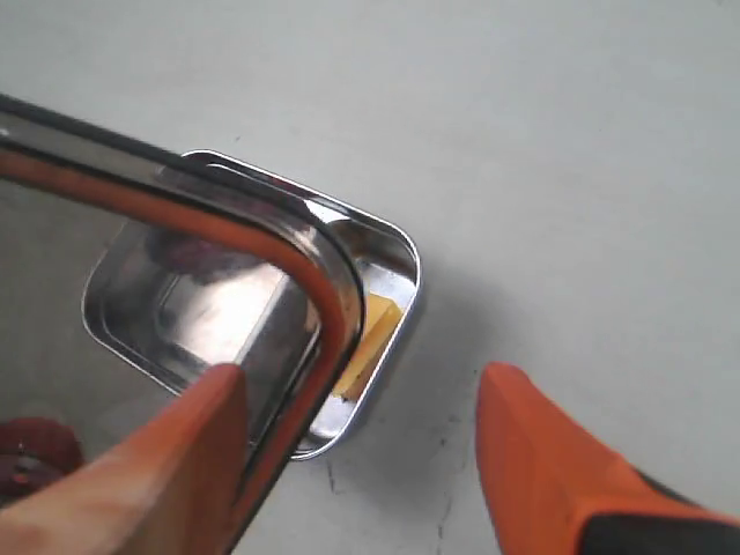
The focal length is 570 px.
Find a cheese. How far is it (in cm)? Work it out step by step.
Location: (382, 311)
Edges: (350, 398), (386, 298)
Size in the image = sqrt((386 - 350)^2 + (398 - 298)^2) = 106 px
True size: about 6.7 cm
Depth = focal length * true size / size in the image = 570 * 6.7 / 106 = 36.0 cm
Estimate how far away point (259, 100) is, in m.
0.492
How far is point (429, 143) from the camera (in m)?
0.424
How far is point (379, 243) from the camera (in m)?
0.382
